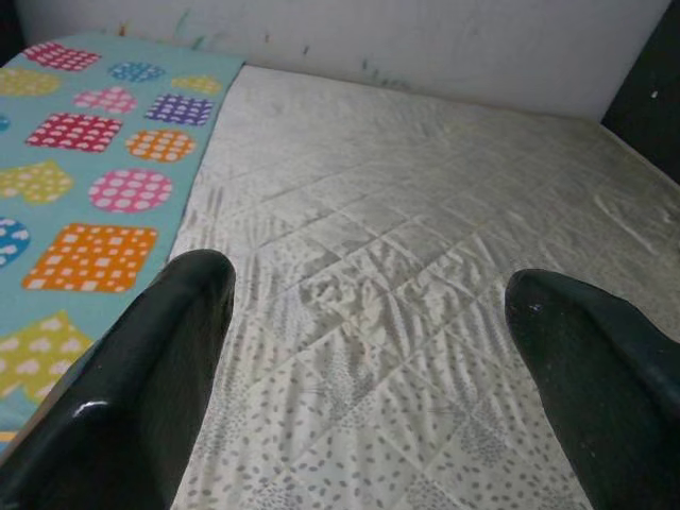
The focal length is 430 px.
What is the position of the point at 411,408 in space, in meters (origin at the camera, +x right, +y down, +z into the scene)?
(0.075, 0.167, 0.479)

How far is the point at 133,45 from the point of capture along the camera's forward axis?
3.670 feet

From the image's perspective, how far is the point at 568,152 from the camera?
3.849 feet

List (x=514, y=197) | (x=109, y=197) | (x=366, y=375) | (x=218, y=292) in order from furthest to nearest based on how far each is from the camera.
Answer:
(x=514, y=197), (x=109, y=197), (x=366, y=375), (x=218, y=292)

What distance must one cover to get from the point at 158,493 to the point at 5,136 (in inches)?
34.91

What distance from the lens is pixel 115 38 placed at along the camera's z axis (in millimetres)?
1121

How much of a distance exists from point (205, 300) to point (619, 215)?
1.073 meters

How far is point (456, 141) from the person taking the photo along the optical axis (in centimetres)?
107.9

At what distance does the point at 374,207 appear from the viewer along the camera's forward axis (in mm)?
777

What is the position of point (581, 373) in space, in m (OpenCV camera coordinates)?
(0.041, 0.020, 0.074)

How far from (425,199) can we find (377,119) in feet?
1.170

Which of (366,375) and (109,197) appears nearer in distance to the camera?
(366,375)

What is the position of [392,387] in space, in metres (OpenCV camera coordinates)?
(0.055, 0.149, 0.495)

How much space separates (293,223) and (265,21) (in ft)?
2.530

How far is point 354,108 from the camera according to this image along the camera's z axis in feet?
3.663

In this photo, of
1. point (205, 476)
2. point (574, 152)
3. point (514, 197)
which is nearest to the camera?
point (205, 476)

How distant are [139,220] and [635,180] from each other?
1.168m

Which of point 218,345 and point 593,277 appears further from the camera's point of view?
point 593,277

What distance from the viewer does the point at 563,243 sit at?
2.652ft

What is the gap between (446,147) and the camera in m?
1.045

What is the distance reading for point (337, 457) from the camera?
1.386ft

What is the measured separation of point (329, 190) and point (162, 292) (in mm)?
728

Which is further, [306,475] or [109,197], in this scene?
[109,197]
